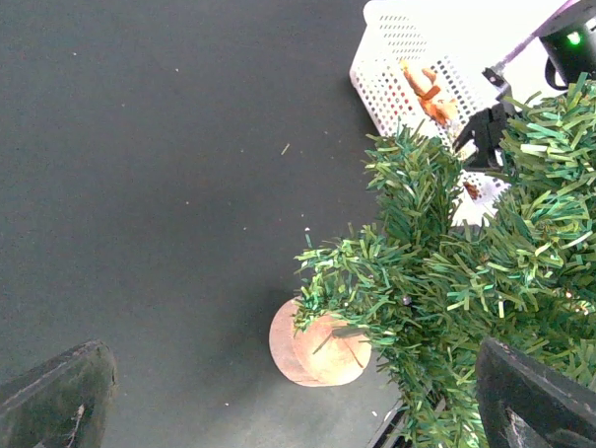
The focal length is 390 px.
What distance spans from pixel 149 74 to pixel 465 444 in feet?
1.506

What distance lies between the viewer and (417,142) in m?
0.222

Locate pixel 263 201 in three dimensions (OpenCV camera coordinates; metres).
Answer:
(-0.040, -0.026, 0.453)

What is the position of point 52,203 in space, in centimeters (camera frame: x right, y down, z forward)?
(-22.3, -1.8, 34.8)

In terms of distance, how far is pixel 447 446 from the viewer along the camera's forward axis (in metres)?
0.231

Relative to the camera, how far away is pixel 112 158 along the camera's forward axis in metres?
0.388

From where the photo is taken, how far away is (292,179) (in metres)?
0.484

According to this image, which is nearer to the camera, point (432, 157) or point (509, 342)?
point (509, 342)

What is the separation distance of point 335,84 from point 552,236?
491 millimetres

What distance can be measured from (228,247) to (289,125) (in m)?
0.194

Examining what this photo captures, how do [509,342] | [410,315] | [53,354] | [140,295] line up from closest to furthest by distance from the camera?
[509,342] → [410,315] → [53,354] → [140,295]

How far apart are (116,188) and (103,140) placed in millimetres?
54

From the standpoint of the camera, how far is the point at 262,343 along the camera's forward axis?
39.3cm

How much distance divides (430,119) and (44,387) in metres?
0.677

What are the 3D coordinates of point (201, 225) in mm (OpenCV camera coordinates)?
(-101, 2, 407)

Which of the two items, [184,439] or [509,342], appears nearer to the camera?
[509,342]

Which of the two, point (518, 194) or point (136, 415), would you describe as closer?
point (518, 194)

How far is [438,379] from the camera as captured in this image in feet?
0.823

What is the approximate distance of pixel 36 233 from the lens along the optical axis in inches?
13.15

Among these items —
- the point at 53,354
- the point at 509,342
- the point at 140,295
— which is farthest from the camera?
the point at 140,295

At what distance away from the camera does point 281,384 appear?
389mm

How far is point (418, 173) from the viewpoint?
0.687 ft

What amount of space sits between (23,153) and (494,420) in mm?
412
